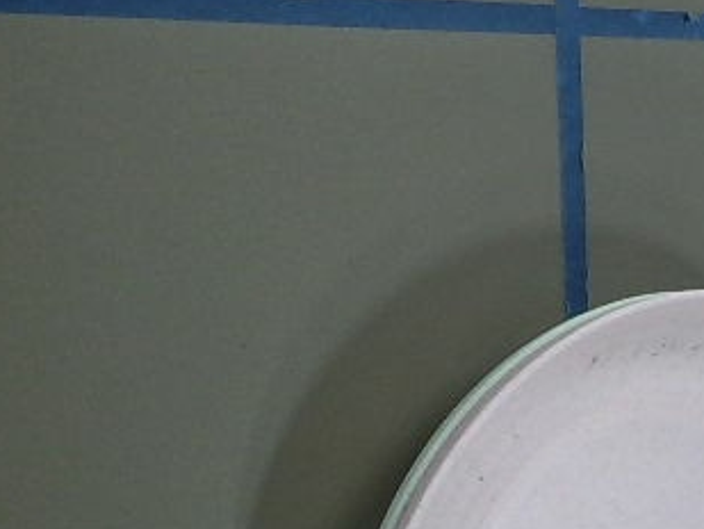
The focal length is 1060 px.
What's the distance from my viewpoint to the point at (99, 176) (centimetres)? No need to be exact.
The point at (99, 176) sits about 30 cm away.
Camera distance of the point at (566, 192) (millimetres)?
It's roughly 354 mm from the lens.
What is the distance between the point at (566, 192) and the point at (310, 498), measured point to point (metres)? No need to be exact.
About 0.13 m, straight-line.
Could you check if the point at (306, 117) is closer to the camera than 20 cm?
no
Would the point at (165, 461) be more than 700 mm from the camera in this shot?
no
